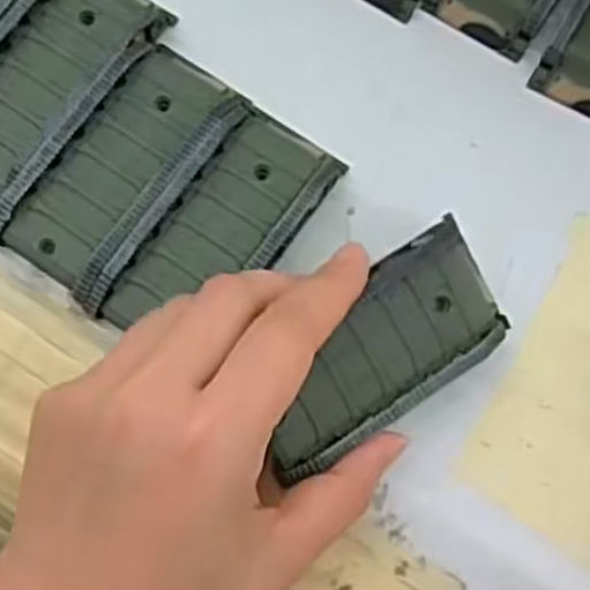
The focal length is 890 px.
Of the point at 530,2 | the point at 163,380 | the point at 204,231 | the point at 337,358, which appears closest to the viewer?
the point at 163,380

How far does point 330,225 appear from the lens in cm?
32.3

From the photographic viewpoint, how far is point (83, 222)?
30.8 centimetres

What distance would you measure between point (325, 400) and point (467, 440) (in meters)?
0.058

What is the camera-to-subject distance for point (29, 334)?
11.74 inches

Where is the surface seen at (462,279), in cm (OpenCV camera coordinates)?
(5.5, -0.5, 29.6)

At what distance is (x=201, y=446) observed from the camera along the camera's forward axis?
22.0 centimetres

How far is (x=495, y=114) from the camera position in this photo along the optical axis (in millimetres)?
340

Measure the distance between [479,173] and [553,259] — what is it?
0.041 meters

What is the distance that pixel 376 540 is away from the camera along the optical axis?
0.946 feet

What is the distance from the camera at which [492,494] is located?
11.68 inches

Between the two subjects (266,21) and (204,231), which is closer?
(204,231)

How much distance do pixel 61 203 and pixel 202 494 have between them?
13.2 centimetres

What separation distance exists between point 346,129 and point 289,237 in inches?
2.19

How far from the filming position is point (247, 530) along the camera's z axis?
9.33 inches

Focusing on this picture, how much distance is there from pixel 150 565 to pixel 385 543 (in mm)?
93

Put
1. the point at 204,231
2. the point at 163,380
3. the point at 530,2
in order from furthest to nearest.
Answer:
1. the point at 530,2
2. the point at 204,231
3. the point at 163,380

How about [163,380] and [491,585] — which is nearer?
[163,380]

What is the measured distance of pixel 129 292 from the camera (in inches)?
11.78

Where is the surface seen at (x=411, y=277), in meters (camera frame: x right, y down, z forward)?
(0.037, -0.005, 0.285)

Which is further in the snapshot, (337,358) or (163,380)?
(337,358)

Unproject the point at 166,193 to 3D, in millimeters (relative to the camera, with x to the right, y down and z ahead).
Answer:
(-43, -34, 302)
